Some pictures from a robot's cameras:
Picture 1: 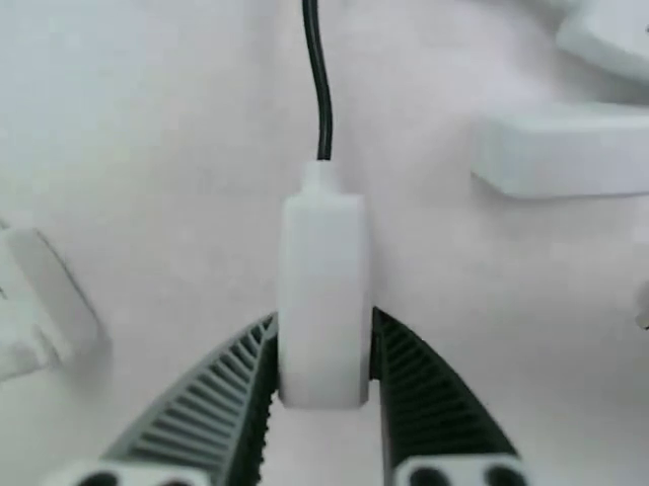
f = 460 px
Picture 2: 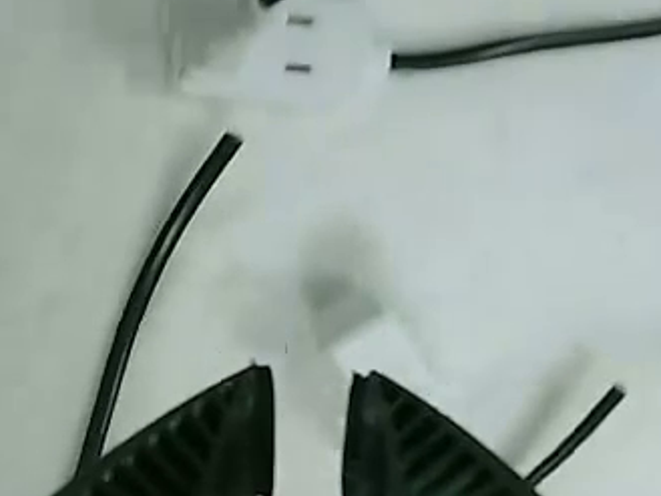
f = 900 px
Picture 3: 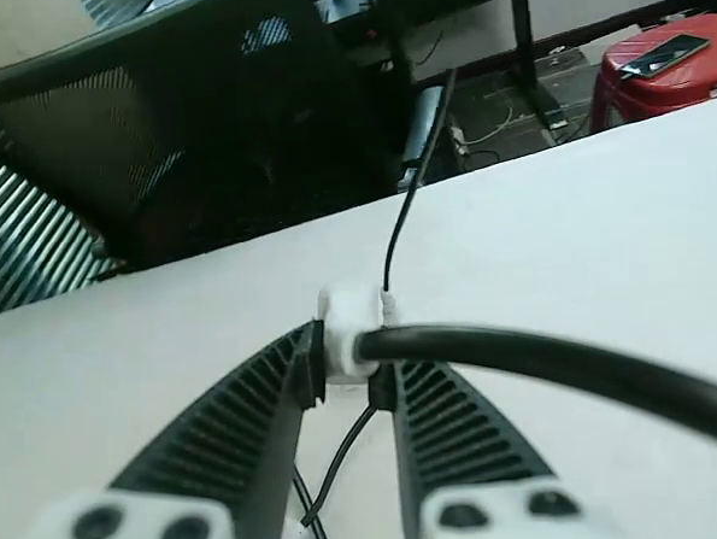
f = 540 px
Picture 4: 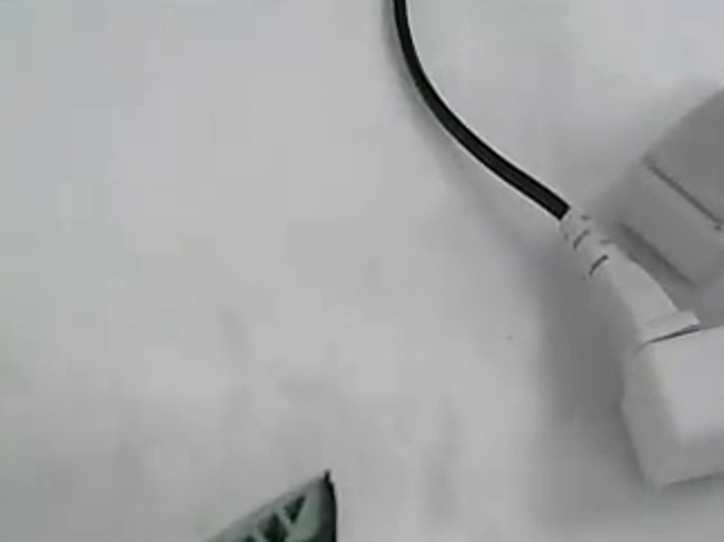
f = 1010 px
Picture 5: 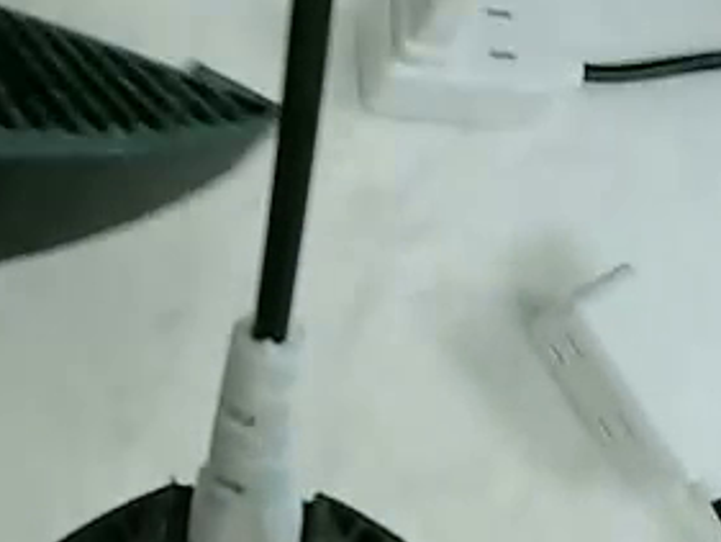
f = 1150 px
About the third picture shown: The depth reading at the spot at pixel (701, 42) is 45 inches.
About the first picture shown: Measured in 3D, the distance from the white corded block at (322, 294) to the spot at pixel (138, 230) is 4 inches.
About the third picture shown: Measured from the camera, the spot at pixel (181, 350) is 16 inches away.
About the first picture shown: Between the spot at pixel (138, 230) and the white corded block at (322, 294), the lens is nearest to the white corded block at (322, 294).
